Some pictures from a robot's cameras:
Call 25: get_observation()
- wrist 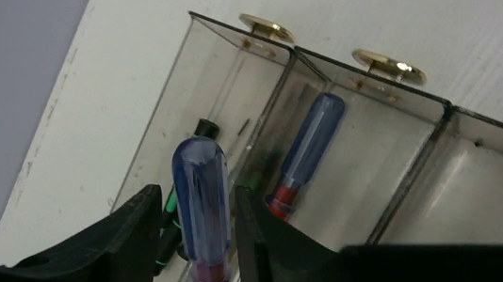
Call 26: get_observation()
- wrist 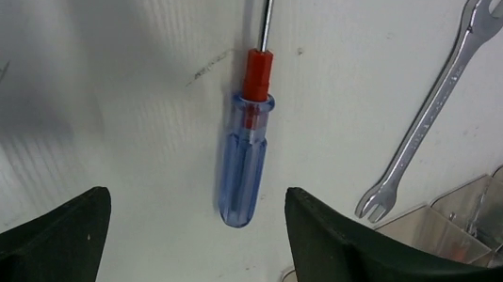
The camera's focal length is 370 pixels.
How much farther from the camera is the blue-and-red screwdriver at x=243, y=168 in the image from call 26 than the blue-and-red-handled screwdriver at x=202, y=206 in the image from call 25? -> 60 mm
